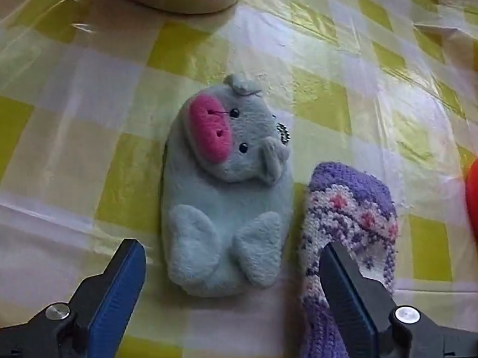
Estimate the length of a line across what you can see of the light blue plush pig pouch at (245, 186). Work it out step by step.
Physical size ≈ 7.7 cm
Edge pixels: (161, 186), (292, 186)
Apparent size = 292 − 161 = 131 px
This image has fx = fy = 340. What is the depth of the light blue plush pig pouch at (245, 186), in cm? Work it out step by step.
Distance from the camera = focal length × physical size ÷ apparent size = 340 × 7.7 ÷ 131 = 20.0 cm
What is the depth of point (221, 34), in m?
0.266
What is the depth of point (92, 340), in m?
0.067
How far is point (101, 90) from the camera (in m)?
0.201
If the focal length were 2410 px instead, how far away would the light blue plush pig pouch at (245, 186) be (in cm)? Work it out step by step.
Distance from the camera = focal length × physical size ÷ apparent size = 2410 × 7.7 ÷ 131 = 141.7 cm
